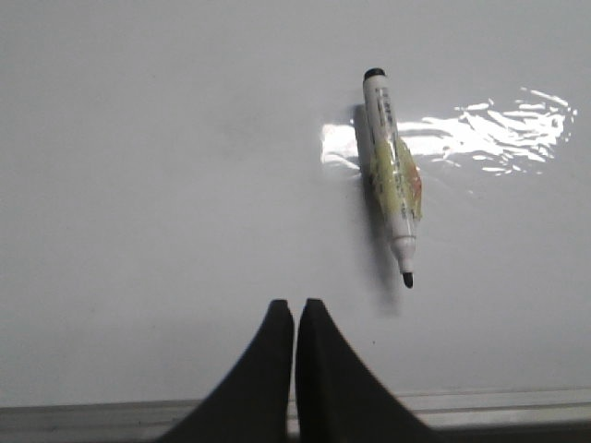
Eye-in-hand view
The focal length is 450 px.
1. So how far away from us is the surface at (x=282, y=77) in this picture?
around 30.1 cm
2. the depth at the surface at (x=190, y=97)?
around 29.3 cm
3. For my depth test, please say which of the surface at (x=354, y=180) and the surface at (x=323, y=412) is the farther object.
the surface at (x=354, y=180)
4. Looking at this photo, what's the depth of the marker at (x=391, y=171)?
around 25.2 cm
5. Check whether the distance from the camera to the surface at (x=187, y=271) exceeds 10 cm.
yep
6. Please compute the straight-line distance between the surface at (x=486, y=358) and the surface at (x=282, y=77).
around 20.7 cm
